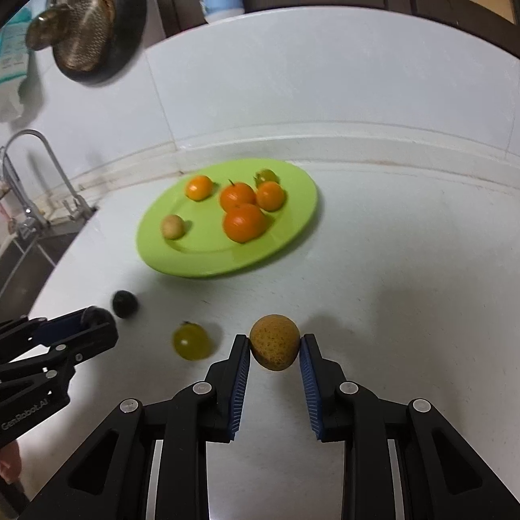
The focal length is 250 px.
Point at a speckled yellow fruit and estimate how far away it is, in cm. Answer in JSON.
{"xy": [275, 347], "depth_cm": 10.7}
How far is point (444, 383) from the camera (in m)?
0.132
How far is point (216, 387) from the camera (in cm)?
7.7
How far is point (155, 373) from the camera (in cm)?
17.1
